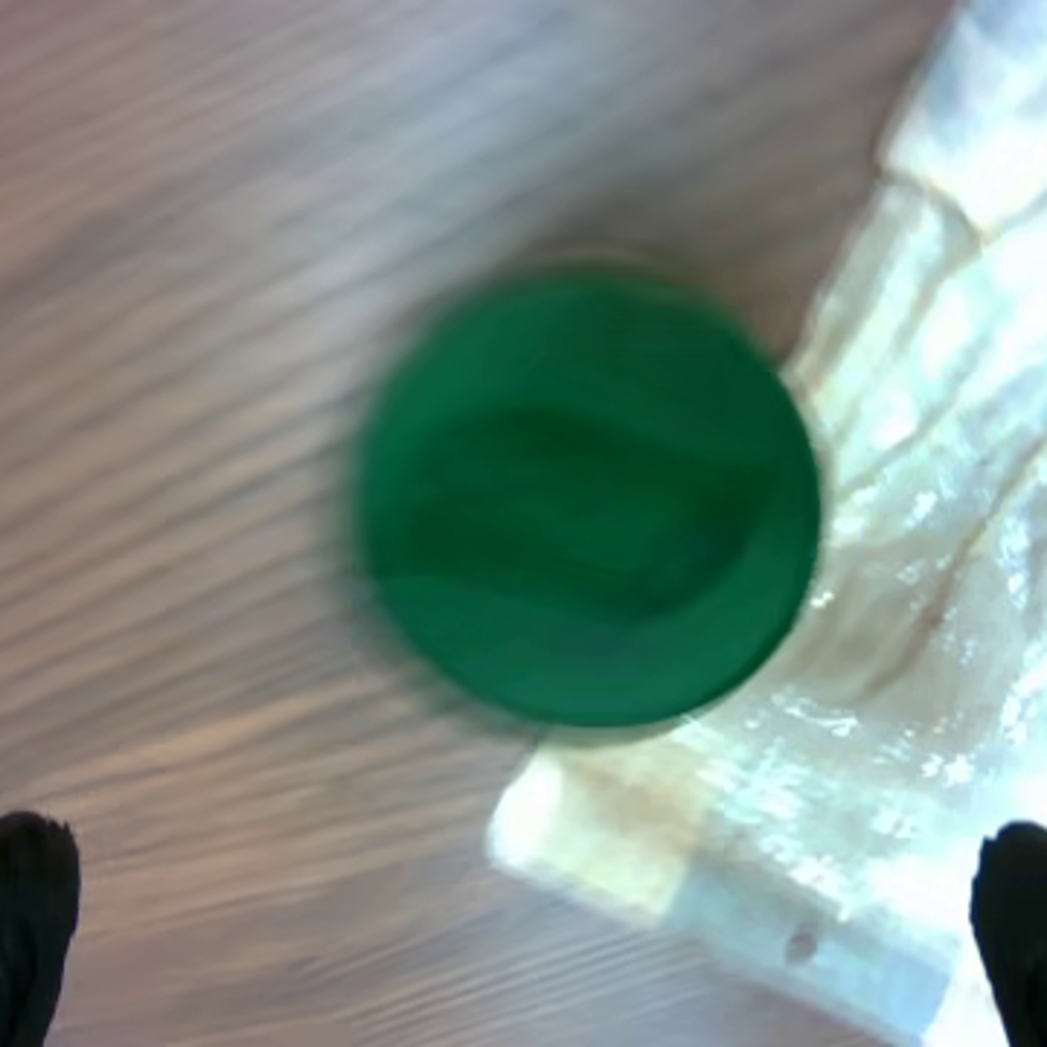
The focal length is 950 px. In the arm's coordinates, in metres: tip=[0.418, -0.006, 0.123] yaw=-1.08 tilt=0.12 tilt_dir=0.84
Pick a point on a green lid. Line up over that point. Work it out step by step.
Green lid: pixel (591, 484)
Spot straight below the gripper: (542, 677)
Offset right in the image: about 0.006 m
Offset up in the image: about 0.028 m
Image right, in the arm's axes = (cos(yaw), sin(yaw)) = (cos(-1.08), sin(-1.08)) = (0.471, -0.882)
Image up, in the arm's axes = (-sin(yaw), cos(yaw)) = (0.882, 0.471)
Move = offset right * image right + offset up * image up = 0.006 * (0.471, -0.882) + 0.028 * (0.882, 0.471) = (0.028, 0.008) m
New position = tip + move = (0.418, -0.006) + (0.028, 0.008) = (0.446, 0.002) m
Distance to move = sqrt(0.028^2 + 0.008^2) = 0.029 m
Already lined up (within 0.02 m)? 0.029 >= 0.02, so no
